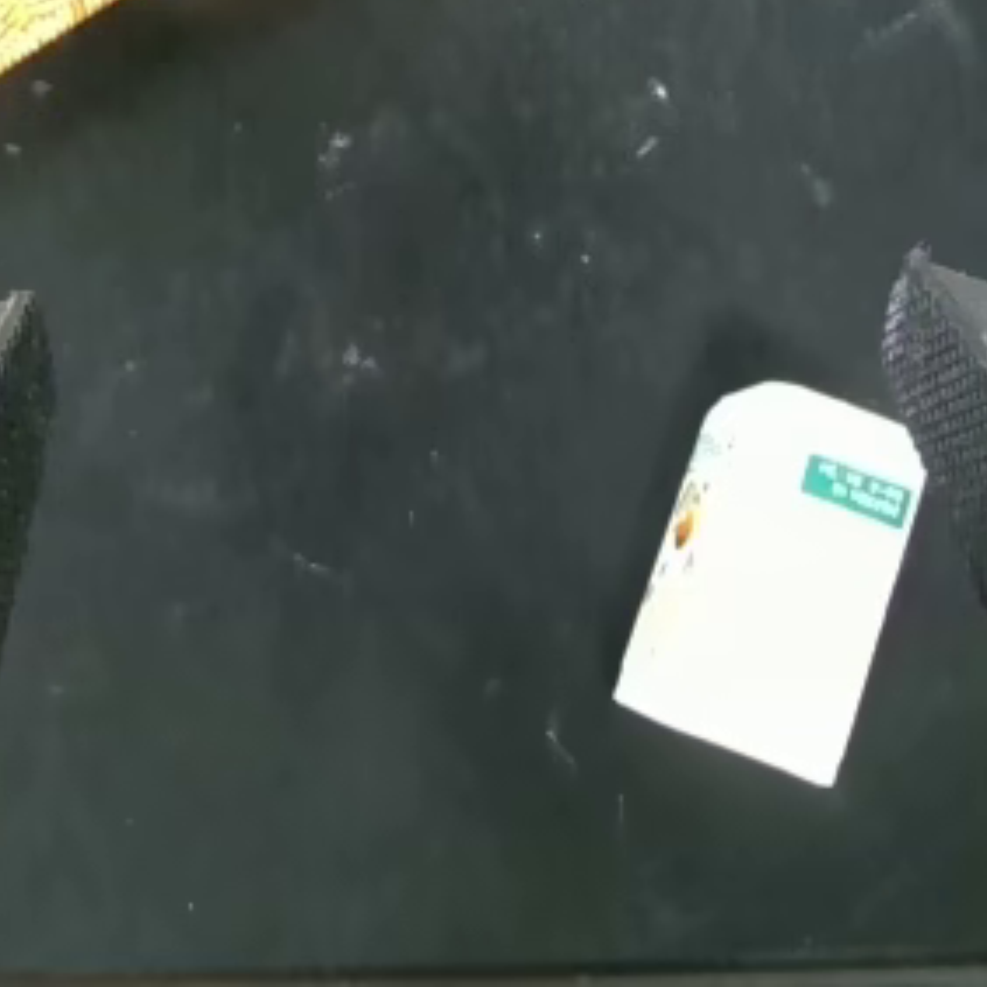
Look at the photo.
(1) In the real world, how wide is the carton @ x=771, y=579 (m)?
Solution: Best guess: 0.052 meters.
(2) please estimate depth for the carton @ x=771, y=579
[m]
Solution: Estimated at 0.240 meters.
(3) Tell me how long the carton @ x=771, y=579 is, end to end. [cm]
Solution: Estimated 7.8 centimeters.
